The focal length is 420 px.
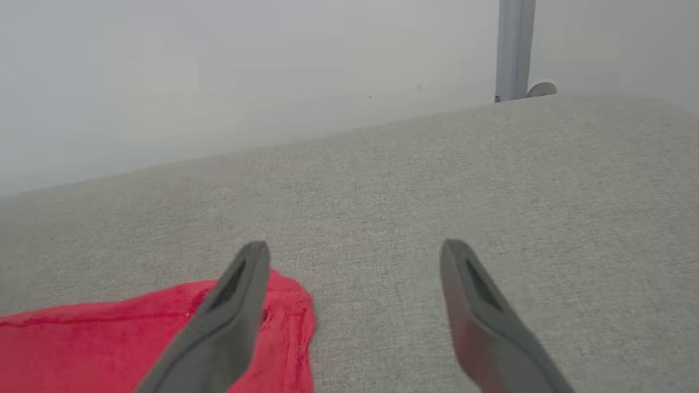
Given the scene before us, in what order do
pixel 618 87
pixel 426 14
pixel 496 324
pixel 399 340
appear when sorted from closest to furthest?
1. pixel 496 324
2. pixel 399 340
3. pixel 426 14
4. pixel 618 87

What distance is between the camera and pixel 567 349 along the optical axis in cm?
21.4

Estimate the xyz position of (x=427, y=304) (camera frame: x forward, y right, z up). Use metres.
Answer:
(0.244, 0.045, -0.061)

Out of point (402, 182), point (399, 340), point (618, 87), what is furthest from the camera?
point (618, 87)

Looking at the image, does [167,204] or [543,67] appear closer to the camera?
[167,204]

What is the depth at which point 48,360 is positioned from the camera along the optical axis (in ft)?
0.834

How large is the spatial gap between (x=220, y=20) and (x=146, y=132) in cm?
19.1

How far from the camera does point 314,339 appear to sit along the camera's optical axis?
9.38 inches

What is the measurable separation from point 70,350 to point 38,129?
1.405ft

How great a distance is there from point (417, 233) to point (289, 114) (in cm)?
34.6

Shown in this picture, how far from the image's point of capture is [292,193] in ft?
1.111

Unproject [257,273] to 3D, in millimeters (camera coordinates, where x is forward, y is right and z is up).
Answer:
(94, -20, -17)

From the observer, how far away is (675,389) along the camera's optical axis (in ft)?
0.631

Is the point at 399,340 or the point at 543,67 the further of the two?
the point at 543,67

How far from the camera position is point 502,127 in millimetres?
372

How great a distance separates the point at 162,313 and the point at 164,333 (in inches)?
0.53

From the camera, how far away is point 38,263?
13.05 inches

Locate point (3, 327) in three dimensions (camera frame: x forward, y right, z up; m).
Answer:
(0.278, -0.231, -0.088)

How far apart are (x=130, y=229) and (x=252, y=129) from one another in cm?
27.3

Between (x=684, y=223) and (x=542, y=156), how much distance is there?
10.2cm

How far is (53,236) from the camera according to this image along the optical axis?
0.357 m

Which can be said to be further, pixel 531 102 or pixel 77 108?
pixel 77 108

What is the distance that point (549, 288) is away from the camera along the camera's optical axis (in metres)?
0.240
